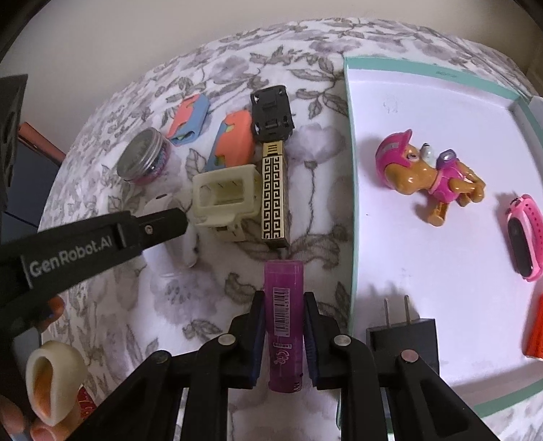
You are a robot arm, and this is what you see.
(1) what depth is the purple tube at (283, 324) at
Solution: 4.0 inches
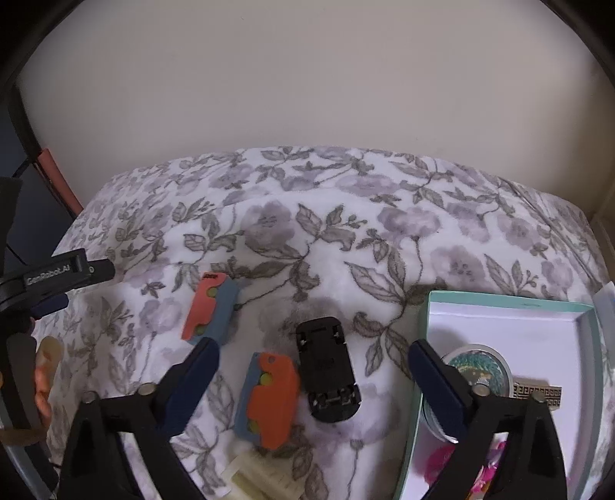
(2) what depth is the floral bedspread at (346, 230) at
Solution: 9.4 inches
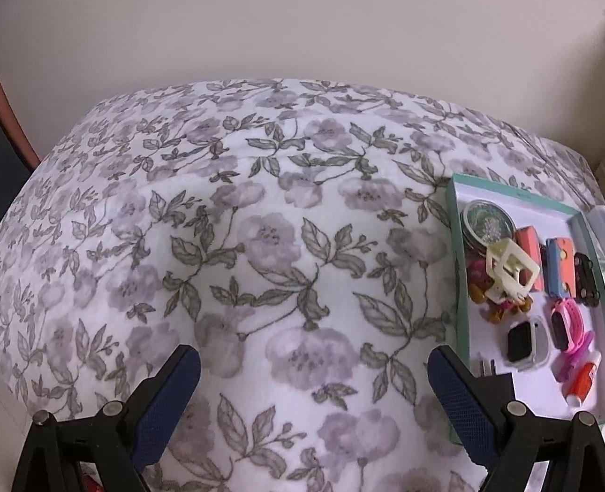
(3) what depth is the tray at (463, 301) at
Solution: 8.9 inches
